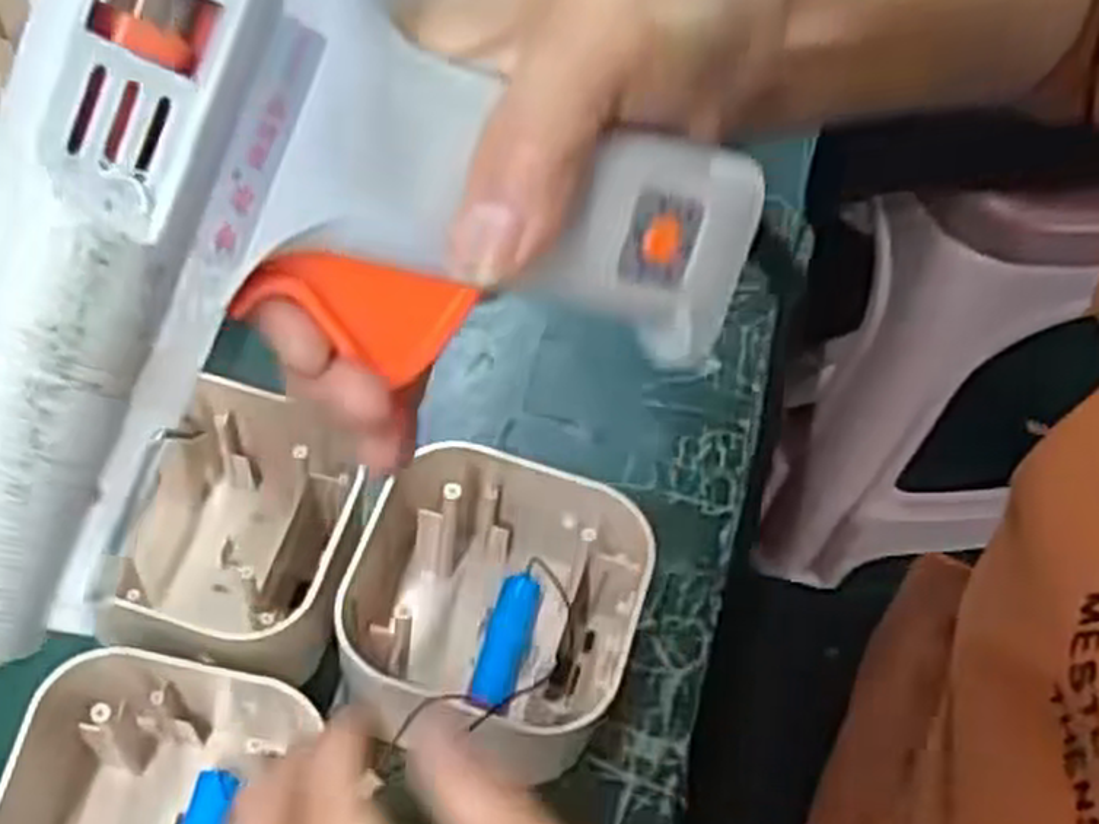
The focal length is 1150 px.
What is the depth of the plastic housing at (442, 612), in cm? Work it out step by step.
Opposite edges: (485, 446), (391, 742)
True size ≈ 10.3 cm
Apparent size = sqrt((485 - 391)^2 + (742 - 446)^2) = 311 px
Distance = focal length * true size / apparent size = 1150 * 10.3 / 311 = 38.1 cm
